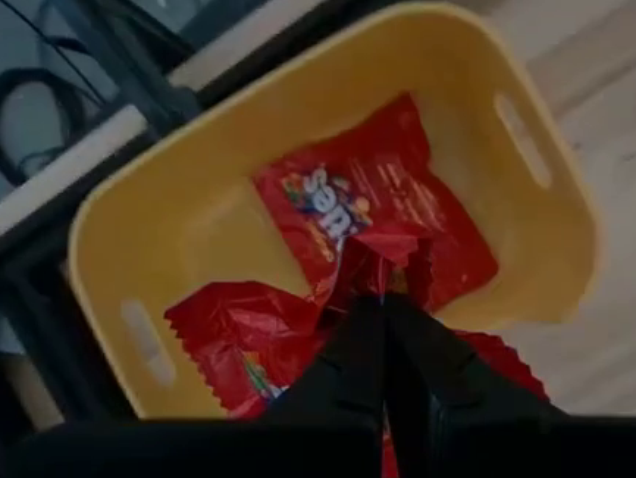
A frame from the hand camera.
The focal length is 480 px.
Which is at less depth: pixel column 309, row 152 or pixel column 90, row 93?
pixel column 309, row 152
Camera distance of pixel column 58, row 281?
~213 millimeters
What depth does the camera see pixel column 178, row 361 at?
~181 millimeters
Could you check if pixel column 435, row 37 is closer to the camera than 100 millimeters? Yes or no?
no
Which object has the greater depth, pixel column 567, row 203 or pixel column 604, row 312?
pixel column 604, row 312
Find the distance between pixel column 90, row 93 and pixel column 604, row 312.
~1193 millimeters
